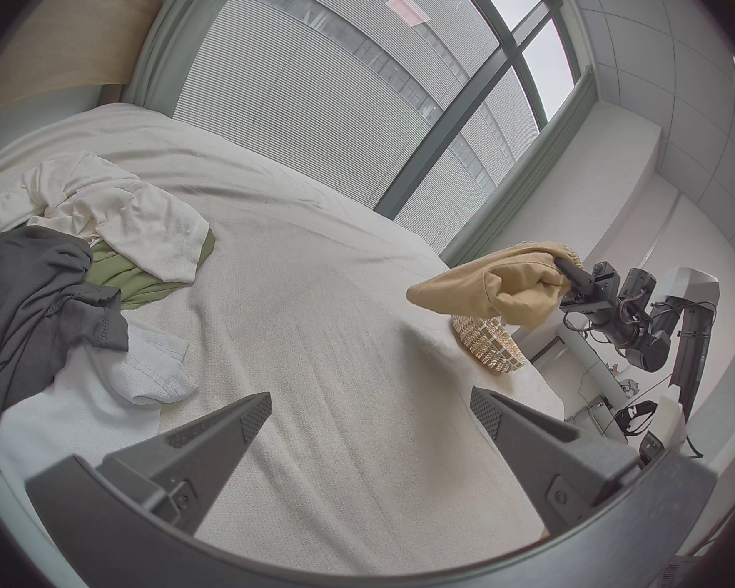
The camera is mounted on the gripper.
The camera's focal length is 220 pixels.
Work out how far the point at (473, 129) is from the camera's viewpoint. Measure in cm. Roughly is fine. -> 116 centimetres
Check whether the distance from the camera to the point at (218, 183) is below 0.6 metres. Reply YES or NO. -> YES
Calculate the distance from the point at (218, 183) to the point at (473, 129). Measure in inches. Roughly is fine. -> 62 inches
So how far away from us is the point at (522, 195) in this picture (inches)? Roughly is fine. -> 62 inches
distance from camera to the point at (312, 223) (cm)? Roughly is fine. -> 52 centimetres
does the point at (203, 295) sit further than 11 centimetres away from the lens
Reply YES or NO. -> YES
